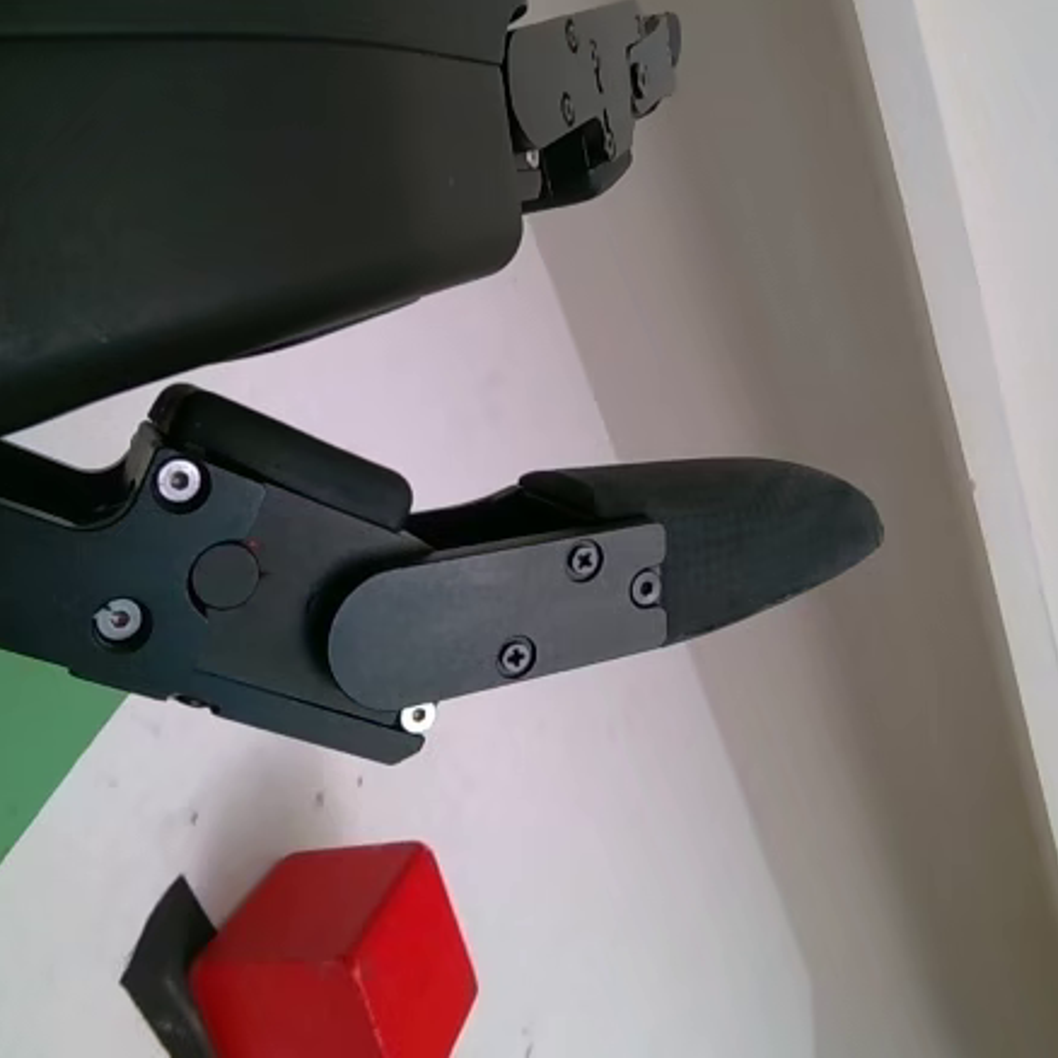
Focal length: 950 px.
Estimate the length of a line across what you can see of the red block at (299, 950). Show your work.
Real size ≈ 6.2 cm
Opposite edges: (206, 950), (464, 950)
Apparent size = 464 - 206 = 258 px
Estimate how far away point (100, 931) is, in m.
0.19
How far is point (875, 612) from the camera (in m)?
0.65
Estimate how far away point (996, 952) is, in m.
0.75
